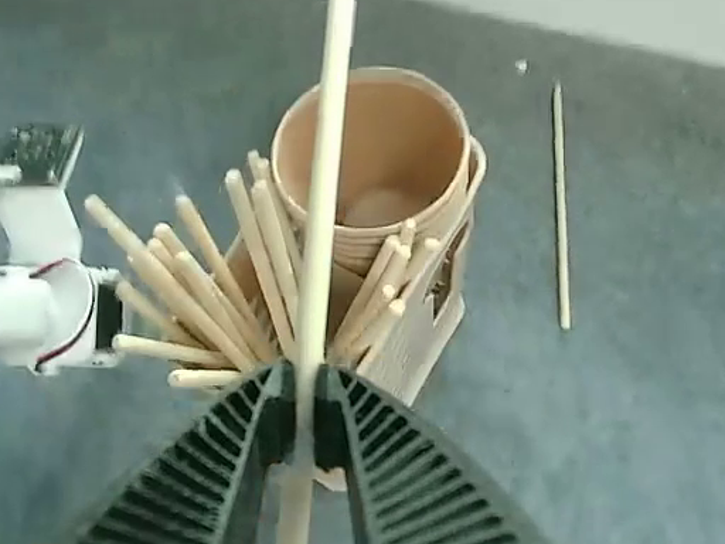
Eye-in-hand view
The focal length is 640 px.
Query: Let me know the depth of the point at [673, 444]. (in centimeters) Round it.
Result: Its depth is about 35 centimeters.
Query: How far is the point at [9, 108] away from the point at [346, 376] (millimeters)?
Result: 539 millimeters
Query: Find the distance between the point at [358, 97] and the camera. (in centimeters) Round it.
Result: Estimated at 26 centimeters.
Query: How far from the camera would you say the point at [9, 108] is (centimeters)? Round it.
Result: It's roughly 54 centimeters from the lens.
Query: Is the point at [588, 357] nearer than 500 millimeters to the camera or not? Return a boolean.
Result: True
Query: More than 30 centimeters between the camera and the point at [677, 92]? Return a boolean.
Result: True
